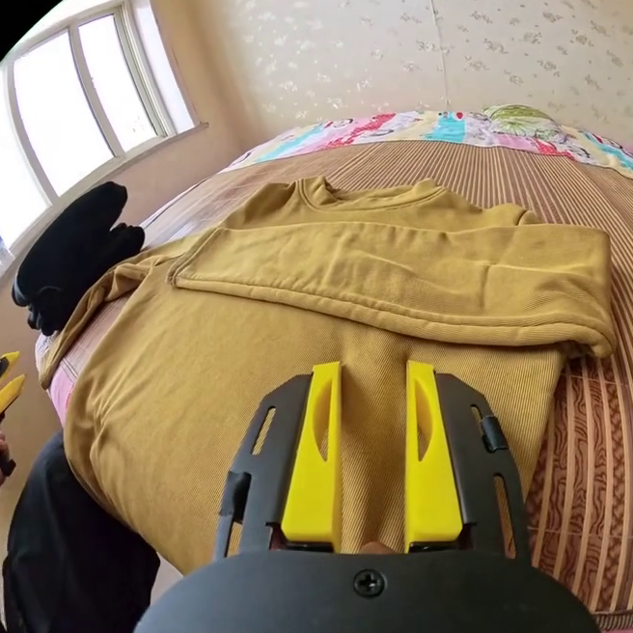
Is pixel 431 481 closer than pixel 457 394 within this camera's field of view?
Yes

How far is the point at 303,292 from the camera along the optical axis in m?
0.199

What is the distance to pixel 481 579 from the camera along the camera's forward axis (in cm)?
2.8

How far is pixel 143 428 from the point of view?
0.568ft

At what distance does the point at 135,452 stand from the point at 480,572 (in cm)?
21.5

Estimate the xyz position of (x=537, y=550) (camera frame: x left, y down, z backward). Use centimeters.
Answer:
(-9.4, 9.8, -6.0)

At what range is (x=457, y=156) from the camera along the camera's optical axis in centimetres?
46.1

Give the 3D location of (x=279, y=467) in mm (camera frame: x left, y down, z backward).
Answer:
(12, 43, -71)

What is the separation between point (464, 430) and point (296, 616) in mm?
72

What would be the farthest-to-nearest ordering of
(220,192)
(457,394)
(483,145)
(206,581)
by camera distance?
(220,192) → (483,145) → (457,394) → (206,581)

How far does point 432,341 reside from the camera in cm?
14.8

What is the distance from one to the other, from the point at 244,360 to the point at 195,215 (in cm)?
58.7

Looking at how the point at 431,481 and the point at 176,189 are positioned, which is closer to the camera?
the point at 431,481

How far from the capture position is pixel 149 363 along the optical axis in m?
0.228

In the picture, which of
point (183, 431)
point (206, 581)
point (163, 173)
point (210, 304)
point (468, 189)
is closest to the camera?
point (206, 581)

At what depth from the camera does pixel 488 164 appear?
407 millimetres

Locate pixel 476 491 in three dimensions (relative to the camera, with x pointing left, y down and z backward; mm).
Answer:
(-42, 46, -53)

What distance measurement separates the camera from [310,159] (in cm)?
69.1

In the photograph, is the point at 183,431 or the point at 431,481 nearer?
the point at 431,481

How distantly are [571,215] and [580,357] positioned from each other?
0.245 m

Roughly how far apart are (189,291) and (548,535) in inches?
13.76

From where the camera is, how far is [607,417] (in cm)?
8.4

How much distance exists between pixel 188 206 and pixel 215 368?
29.66 inches
